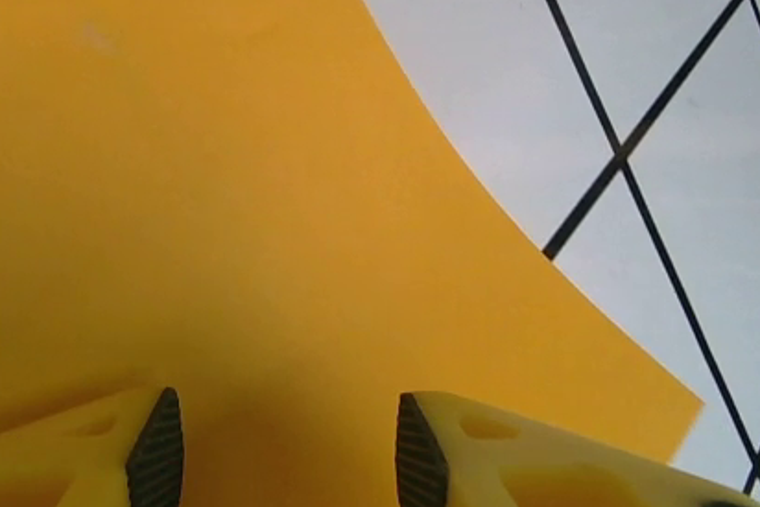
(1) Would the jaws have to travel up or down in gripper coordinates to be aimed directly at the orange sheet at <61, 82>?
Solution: It's up.
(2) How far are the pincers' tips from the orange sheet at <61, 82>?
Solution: Around 5.3 centimetres, I'd say.
